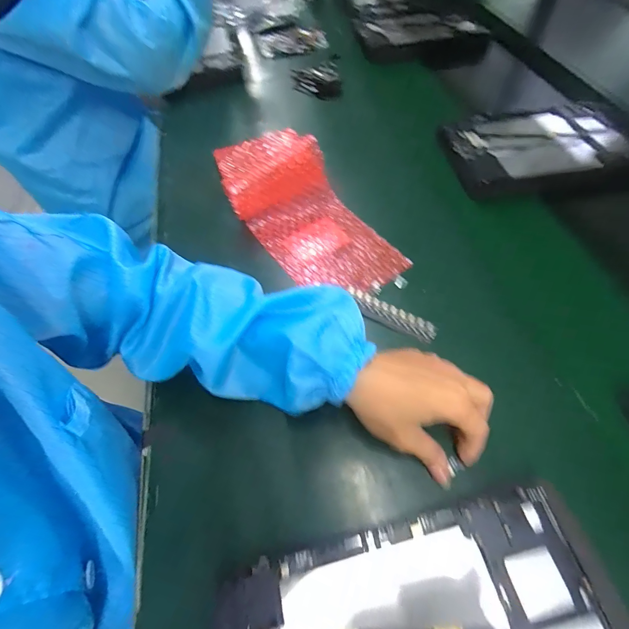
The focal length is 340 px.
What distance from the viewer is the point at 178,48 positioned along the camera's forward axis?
22.26 inches

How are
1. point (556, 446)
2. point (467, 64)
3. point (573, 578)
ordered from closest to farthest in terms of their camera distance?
point (573, 578), point (556, 446), point (467, 64)

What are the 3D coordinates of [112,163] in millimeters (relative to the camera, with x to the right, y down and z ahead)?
(-415, -311, 701)

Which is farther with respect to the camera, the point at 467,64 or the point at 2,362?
the point at 467,64

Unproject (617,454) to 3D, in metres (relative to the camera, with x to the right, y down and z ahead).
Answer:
(0.257, 0.118, 0.289)

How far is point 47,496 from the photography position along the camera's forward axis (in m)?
0.235

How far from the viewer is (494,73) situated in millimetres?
675

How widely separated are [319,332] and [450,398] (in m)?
0.105

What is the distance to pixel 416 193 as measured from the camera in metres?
0.532

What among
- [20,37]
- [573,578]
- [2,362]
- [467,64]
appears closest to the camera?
[2,362]

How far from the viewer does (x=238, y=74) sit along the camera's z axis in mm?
624

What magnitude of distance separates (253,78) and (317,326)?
59.2cm

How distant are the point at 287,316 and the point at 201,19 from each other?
2.003 feet

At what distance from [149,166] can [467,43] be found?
67.7 centimetres

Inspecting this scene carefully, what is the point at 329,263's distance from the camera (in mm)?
399

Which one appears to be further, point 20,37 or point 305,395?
point 20,37

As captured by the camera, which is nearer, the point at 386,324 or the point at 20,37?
the point at 386,324

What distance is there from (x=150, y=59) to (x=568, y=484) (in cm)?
78.4

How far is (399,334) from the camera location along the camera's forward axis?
0.348 meters

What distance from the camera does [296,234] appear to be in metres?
0.422

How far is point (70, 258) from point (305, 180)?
0.905 feet

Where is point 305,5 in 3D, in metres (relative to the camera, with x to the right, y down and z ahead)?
(-0.021, -0.726, 0.804)

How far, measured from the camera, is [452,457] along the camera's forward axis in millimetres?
287
